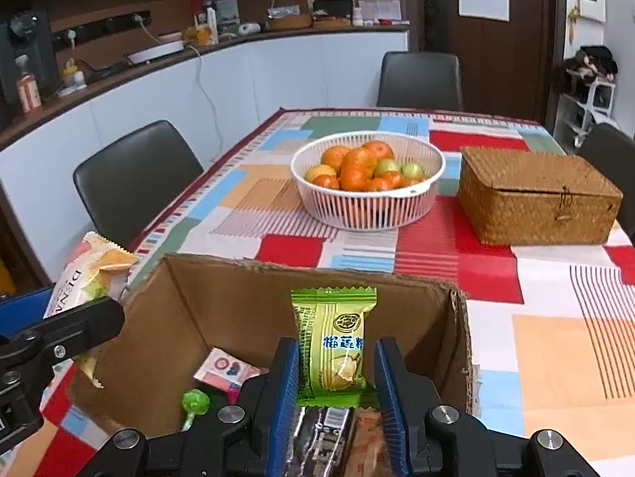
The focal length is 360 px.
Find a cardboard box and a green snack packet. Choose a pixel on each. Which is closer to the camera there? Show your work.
Cardboard box: pixel (195, 303), depth ≈ 29.6 cm
Green snack packet: pixel (330, 316), depth ≈ 12.3 cm
Depths: 12.3 < 29.6
Closer: green snack packet
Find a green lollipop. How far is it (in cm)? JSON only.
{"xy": [195, 402], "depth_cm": 28.0}
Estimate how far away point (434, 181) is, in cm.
50.2
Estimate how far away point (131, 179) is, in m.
0.79
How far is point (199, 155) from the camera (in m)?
1.50
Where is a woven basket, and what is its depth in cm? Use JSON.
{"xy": [515, 197], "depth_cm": 43.8}
